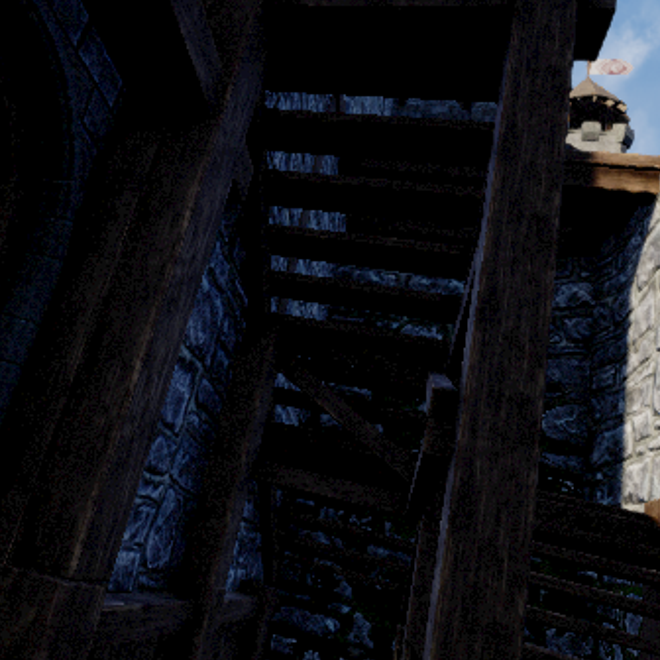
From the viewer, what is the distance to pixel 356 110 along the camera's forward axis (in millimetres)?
9647

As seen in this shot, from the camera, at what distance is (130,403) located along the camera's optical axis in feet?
7.59

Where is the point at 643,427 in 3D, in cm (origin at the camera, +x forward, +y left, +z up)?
(656, -287, -89)

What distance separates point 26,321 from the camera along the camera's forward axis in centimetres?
224

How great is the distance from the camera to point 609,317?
8003 mm

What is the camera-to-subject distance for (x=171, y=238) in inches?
100

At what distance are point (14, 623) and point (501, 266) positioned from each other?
6.87ft

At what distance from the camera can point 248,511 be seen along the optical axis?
19.4 feet

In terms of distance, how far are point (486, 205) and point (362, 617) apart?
5.95m

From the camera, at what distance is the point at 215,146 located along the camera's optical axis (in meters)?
2.74

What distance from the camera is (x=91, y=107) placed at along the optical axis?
8.41 feet

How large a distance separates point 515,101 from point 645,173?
5.30m

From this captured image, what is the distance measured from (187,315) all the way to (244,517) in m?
3.54

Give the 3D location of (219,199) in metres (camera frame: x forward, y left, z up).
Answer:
(2.90, 0.54, 0.62)

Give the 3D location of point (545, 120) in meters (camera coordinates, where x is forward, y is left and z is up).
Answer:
(2.61, -0.82, 0.83)

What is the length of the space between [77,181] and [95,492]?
47.7 inches

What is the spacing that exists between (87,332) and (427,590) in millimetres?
2598

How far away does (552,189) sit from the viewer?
250cm
